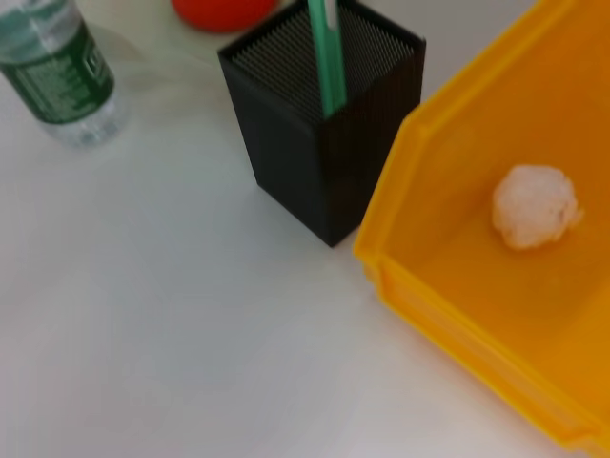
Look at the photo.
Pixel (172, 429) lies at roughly 294 mm from the camera.
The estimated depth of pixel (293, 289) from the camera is 327 mm.
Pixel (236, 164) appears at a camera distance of 379 mm.
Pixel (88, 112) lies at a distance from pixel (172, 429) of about 207 mm.
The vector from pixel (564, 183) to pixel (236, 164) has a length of 197 mm.
